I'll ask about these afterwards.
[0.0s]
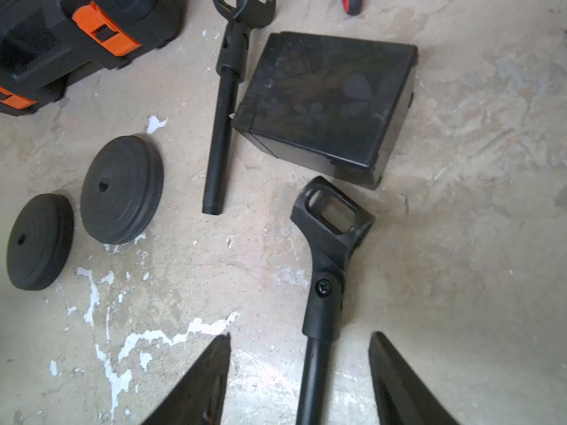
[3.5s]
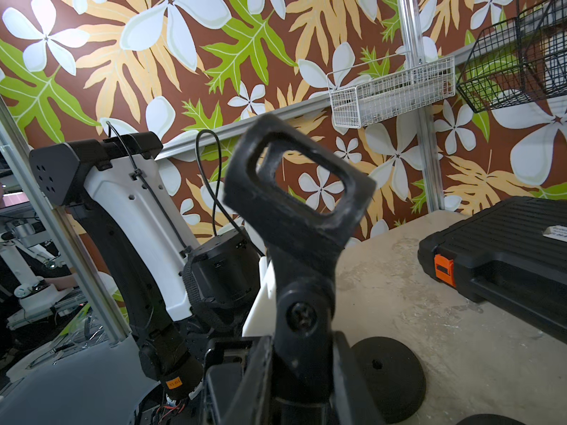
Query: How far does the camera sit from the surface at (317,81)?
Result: approx. 656mm
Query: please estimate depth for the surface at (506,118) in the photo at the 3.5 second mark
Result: approx. 505mm
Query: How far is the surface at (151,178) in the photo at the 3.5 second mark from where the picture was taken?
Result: approx. 290mm
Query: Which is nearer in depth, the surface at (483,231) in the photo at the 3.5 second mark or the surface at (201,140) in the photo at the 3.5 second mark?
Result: the surface at (483,231) in the photo at the 3.5 second mark
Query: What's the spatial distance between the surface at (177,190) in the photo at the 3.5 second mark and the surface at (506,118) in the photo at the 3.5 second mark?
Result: approx. 808mm
